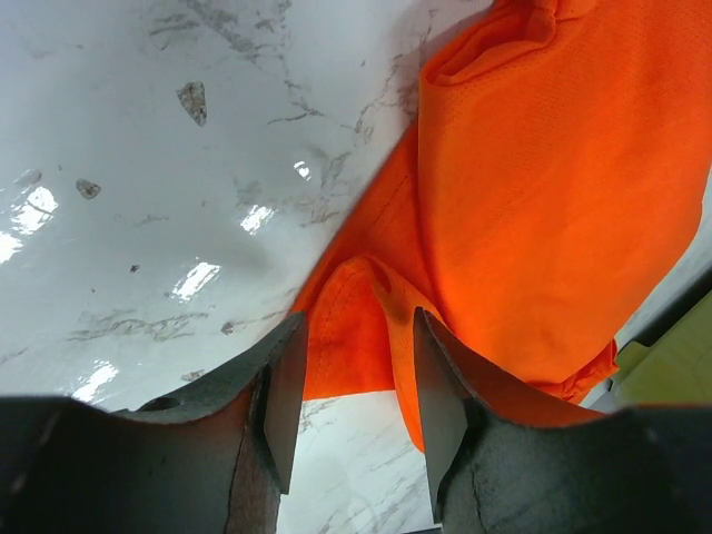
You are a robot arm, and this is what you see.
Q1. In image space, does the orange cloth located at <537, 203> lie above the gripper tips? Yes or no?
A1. Yes.

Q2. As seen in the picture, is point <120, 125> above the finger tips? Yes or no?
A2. Yes.

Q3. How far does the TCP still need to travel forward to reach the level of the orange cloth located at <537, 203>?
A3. Close to 0.062 metres.

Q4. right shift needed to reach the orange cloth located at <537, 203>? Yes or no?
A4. yes

